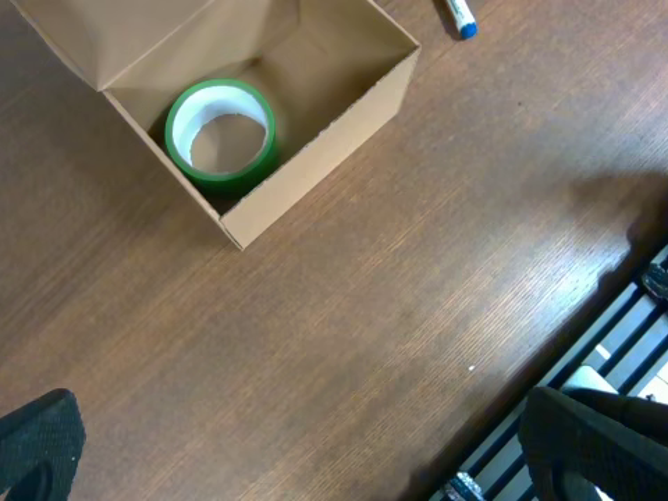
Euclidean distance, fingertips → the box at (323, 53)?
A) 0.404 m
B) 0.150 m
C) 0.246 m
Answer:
A
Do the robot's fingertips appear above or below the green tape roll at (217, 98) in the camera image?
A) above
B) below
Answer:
B
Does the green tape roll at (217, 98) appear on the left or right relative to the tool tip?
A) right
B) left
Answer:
B
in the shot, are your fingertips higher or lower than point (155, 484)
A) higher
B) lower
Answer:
A
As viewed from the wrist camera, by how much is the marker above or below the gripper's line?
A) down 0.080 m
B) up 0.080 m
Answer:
B
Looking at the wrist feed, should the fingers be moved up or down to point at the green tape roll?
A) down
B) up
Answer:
B
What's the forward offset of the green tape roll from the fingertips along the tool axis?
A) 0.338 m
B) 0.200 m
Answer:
A
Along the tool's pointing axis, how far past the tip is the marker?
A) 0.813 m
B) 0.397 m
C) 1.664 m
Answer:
B
